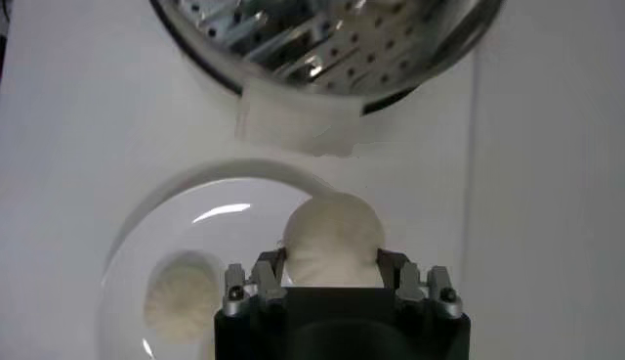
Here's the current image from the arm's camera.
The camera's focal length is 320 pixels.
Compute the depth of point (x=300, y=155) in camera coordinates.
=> It's roughly 44.3 cm from the lens.
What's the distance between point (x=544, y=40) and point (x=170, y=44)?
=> The distance is about 48.7 cm.
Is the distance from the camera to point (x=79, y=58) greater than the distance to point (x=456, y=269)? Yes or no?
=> No.
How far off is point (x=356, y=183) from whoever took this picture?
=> It's roughly 46.1 cm from the lens.
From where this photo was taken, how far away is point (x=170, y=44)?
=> Its depth is about 40.5 cm.
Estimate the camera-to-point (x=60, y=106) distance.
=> The camera is 37.7 cm from point (x=60, y=106).
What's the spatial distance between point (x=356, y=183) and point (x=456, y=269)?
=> The distance is about 20.1 cm.
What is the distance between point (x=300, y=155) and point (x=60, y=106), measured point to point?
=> It comes to 29.5 cm.
